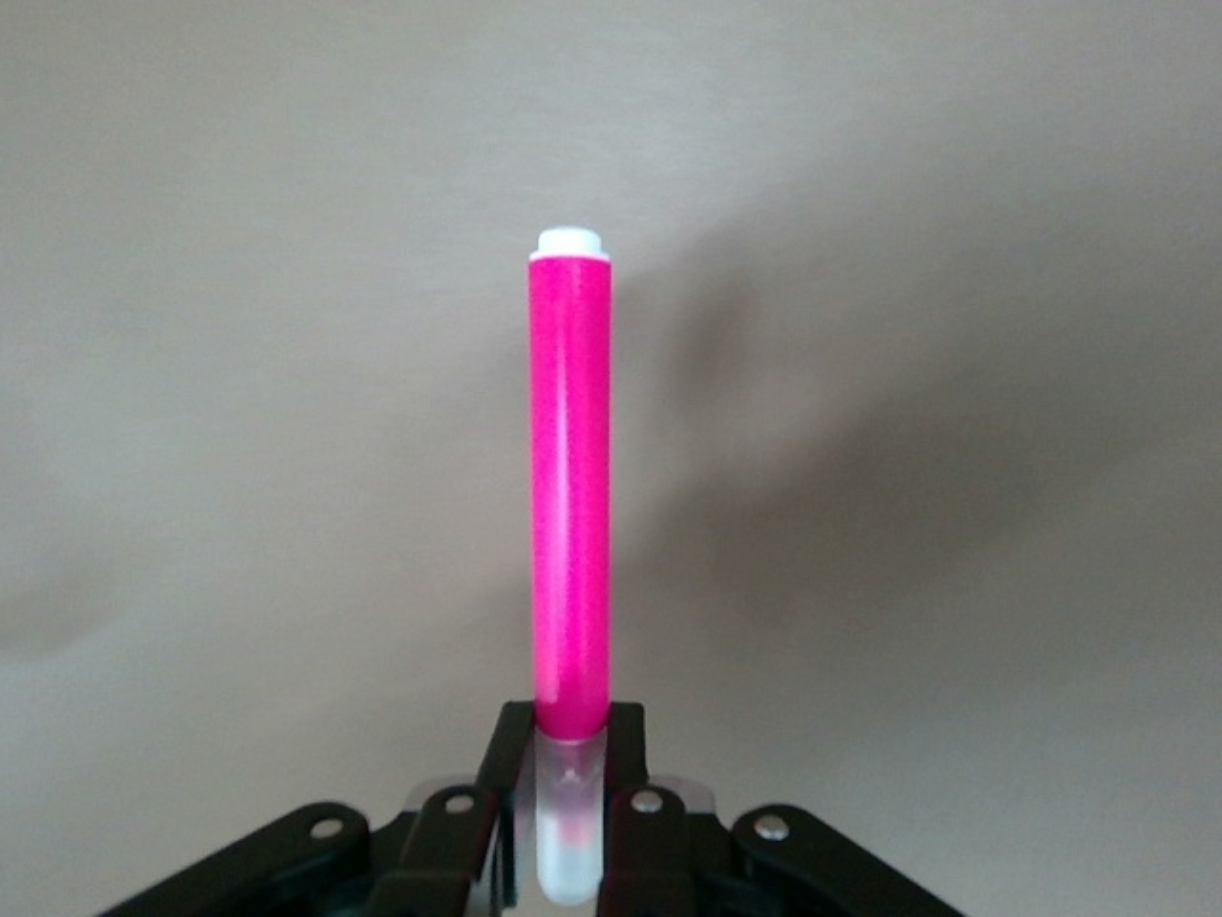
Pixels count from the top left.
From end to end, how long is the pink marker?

It comes to about 9.5 cm.

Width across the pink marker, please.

Best guess: 1.4 cm.

